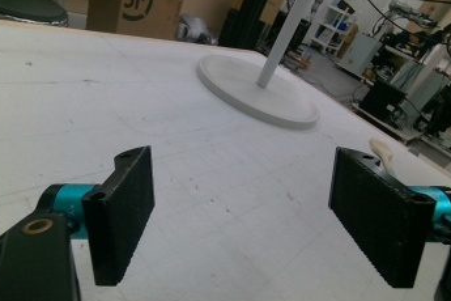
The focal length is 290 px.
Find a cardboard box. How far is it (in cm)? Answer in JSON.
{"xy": [139, 16], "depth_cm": 169.2}
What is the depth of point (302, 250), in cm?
21.3
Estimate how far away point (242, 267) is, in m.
0.181
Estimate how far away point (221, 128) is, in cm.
31.5
